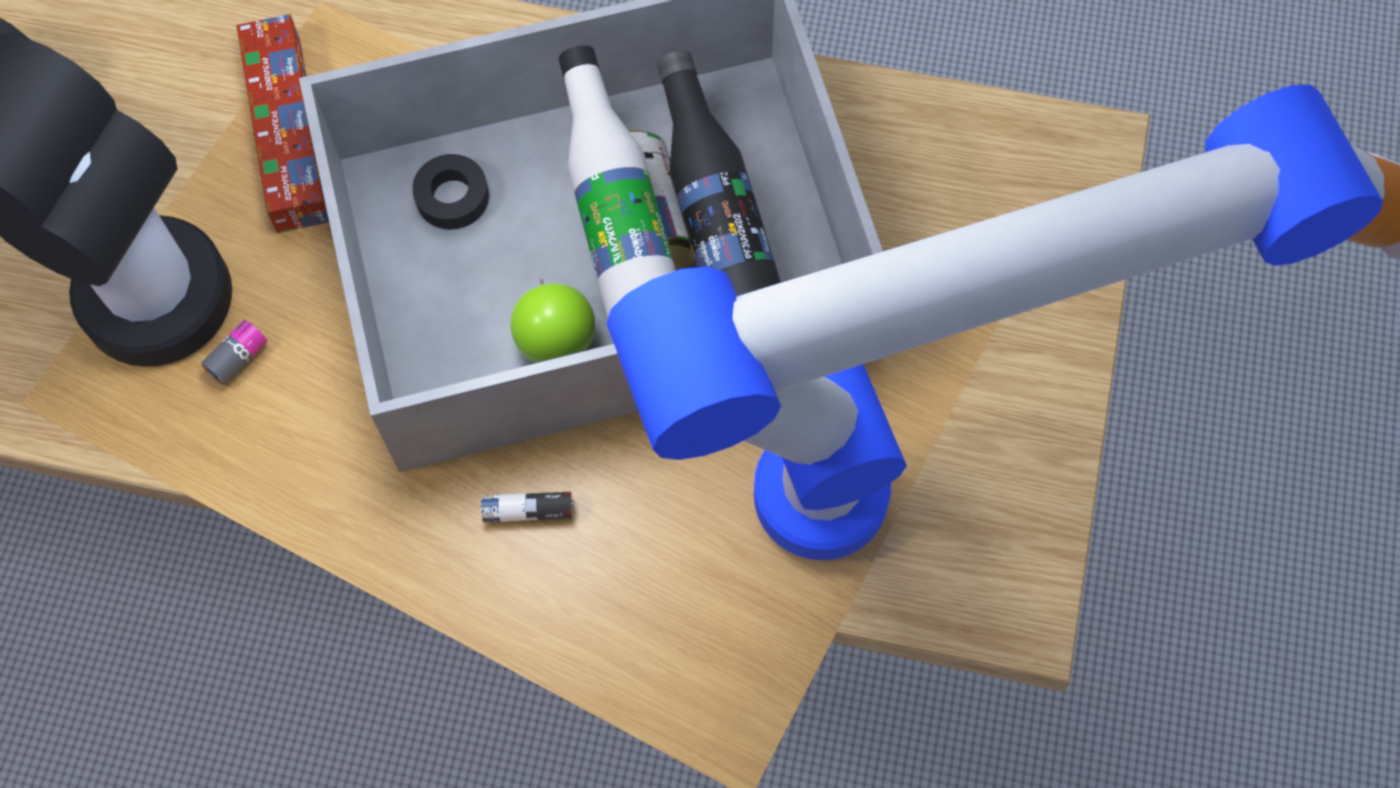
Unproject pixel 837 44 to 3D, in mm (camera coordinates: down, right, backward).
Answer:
(-479, 188, -2355)

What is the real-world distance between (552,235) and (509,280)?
5.4 centimetres

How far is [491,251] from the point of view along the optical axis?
1.437 metres

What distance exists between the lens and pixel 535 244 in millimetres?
1439

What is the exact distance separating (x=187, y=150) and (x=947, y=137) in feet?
2.147

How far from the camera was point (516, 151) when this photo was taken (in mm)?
1474

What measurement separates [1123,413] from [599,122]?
1.036 meters

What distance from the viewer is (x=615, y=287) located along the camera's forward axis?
4.238 ft

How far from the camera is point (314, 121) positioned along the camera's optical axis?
1.352 m

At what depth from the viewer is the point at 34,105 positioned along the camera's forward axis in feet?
3.849

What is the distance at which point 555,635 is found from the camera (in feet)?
4.305

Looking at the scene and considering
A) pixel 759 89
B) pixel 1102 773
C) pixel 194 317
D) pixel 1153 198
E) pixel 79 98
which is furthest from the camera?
pixel 1102 773

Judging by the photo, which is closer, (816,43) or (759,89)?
(759,89)

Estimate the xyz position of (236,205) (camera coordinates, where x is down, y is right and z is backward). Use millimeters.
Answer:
(-160, -394, -1461)

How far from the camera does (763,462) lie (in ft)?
4.355

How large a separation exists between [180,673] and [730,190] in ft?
3.454

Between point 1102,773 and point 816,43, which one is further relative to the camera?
point 816,43
